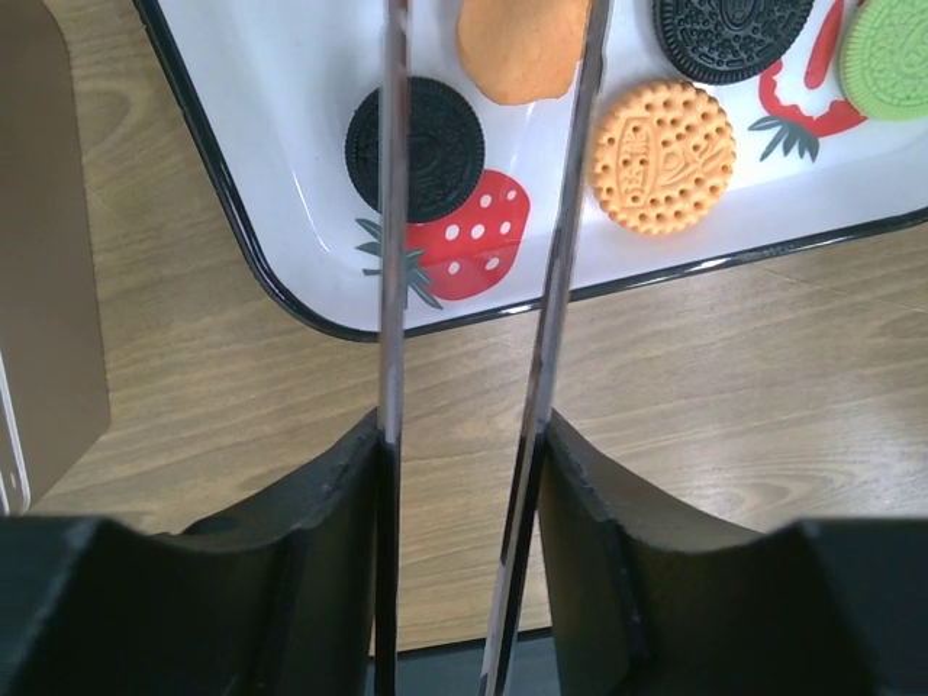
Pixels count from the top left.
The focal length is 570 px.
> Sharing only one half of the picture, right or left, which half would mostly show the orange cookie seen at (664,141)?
right
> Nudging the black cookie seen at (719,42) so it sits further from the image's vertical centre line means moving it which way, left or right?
right
